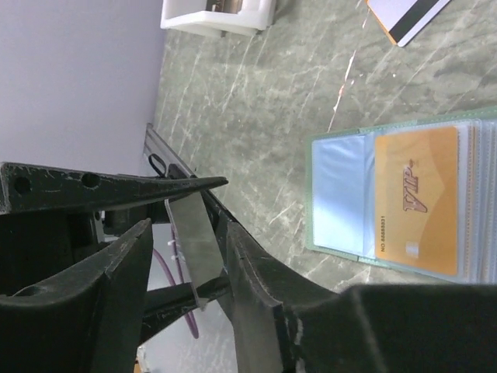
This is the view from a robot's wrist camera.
width of the orange card @ (418, 153) (millimeters) = 49
the orange card @ (418, 153) longest dimension (millimeters) = 86
viewer distance to the orange card @ (418, 153) (millimeters) = 207
